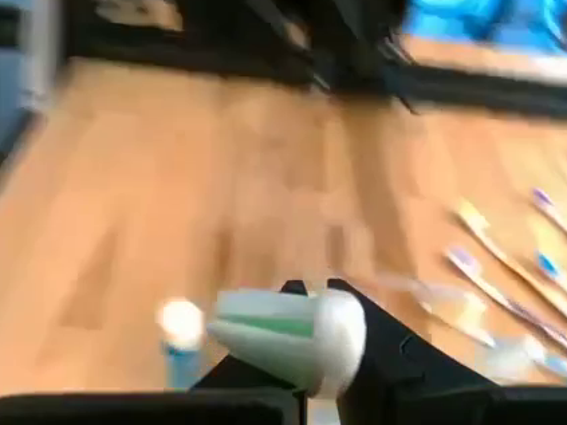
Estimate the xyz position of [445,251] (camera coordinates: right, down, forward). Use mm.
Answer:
(157, 38, 421)

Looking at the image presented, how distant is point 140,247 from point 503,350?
12.66 inches

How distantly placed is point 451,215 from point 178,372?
12.45 inches

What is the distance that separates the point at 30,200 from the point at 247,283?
0.707ft

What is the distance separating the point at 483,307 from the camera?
38.3 cm

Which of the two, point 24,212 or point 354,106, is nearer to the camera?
point 24,212

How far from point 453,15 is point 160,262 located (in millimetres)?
2709

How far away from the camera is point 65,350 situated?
314mm

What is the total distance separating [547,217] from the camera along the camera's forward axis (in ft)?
1.536

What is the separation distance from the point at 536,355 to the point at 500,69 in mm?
446

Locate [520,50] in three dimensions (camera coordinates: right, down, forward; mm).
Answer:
(372, -254, 684)

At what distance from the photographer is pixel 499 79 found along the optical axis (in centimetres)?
60.8

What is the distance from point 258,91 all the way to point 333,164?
0.145 metres

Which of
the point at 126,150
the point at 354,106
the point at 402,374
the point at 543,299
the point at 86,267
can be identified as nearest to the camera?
the point at 402,374

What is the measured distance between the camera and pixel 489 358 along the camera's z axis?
0.354 meters

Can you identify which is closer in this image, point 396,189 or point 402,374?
point 402,374

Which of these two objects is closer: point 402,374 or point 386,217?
point 402,374

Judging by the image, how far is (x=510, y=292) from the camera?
1.305 feet

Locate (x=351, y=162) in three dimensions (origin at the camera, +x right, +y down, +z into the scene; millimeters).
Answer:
(76, -55, 485)

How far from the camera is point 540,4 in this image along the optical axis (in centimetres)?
263.2

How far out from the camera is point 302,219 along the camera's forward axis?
425mm

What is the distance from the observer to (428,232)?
43.4 centimetres

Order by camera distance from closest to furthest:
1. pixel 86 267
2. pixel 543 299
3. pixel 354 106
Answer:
1. pixel 86 267
2. pixel 543 299
3. pixel 354 106
